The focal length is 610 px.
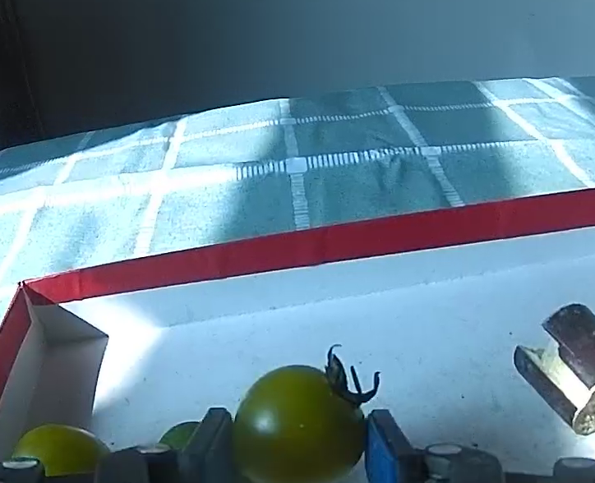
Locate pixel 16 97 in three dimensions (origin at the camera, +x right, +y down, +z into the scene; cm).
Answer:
(-58.5, -30.6, 116.1)

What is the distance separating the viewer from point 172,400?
9.06 inches

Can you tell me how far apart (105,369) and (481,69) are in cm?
94.8

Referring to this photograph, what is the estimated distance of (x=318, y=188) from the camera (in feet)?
1.241

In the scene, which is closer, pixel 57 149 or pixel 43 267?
pixel 43 267

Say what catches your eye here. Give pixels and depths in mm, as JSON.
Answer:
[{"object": "green tomato", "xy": [298, 430], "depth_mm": 138}, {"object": "red-rimmed white tray", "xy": [319, 241], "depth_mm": 267}]

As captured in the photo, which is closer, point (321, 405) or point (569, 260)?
point (321, 405)

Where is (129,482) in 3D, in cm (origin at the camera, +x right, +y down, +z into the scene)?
(-2.6, 3.7, 8.7)

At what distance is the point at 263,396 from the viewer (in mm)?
145

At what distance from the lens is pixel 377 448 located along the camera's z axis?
12.3cm

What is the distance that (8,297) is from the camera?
0.309m

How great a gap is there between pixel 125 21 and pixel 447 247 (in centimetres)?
99.8

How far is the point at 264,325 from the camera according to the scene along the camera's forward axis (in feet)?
0.866

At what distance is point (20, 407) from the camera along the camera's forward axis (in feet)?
0.736

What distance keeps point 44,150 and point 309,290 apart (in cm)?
35.1

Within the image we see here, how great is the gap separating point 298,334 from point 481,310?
0.262 ft

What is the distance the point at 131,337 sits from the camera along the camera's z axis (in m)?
0.266

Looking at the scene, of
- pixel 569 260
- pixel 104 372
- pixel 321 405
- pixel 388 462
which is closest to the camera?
pixel 388 462
